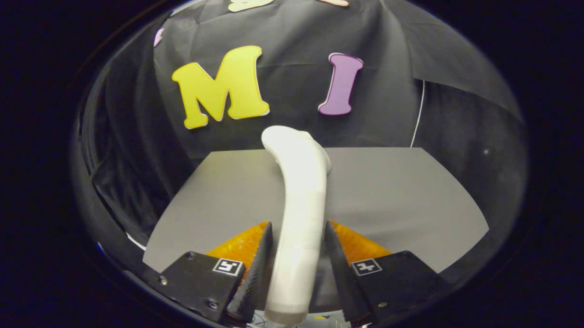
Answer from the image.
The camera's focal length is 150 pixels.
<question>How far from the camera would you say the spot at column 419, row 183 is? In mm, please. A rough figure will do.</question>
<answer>about 185mm</answer>
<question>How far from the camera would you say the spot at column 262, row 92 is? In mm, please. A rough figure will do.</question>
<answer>about 487mm</answer>
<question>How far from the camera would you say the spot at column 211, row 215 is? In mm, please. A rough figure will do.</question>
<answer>about 167mm</answer>
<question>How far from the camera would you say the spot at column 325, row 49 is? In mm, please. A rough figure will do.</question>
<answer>about 405mm</answer>
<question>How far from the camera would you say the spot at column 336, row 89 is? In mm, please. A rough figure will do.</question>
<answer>about 531mm</answer>
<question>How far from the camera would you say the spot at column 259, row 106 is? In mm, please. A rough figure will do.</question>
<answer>about 511mm</answer>
